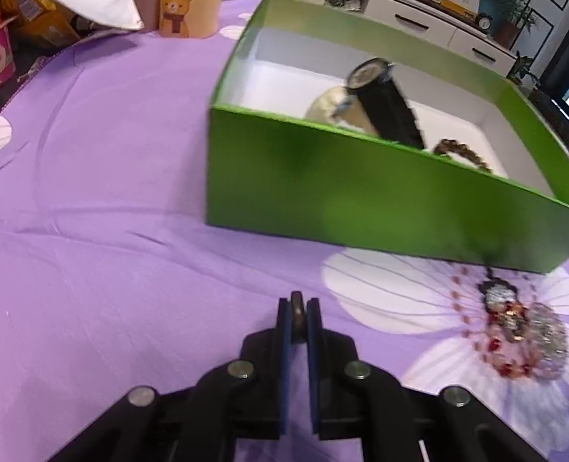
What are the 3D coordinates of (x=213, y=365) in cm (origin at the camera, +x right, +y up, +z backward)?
(-3.0, -5.7, -12.5)

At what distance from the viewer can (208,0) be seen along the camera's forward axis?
10.48 inches

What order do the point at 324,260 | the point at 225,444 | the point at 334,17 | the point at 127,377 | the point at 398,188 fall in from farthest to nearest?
the point at 334,17
the point at 324,260
the point at 398,188
the point at 127,377
the point at 225,444

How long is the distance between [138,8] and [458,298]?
407mm

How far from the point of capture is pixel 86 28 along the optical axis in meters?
0.257

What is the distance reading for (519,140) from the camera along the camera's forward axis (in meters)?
0.251

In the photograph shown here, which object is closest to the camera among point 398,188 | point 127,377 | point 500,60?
point 127,377

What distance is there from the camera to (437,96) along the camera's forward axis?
0.966ft

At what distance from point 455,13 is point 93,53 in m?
2.203

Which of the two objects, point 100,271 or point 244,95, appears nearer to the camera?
point 100,271

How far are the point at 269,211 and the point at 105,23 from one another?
0.809 feet

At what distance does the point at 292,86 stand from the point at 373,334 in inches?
8.50

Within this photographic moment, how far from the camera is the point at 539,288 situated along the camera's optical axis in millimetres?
193

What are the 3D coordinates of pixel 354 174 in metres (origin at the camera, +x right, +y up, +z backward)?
(0.029, 0.024, -0.130)

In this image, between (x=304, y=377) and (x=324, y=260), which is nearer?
(x=304, y=377)

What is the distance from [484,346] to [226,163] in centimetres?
17.5

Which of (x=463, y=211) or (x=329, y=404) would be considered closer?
(x=329, y=404)

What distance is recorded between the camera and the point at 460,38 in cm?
153.8

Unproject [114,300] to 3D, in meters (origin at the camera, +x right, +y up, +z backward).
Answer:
(-0.078, -0.032, -0.130)

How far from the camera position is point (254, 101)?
0.237 meters

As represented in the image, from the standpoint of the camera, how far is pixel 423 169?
12.4 cm

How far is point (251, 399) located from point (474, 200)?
13.4 centimetres

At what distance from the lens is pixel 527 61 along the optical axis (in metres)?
1.763
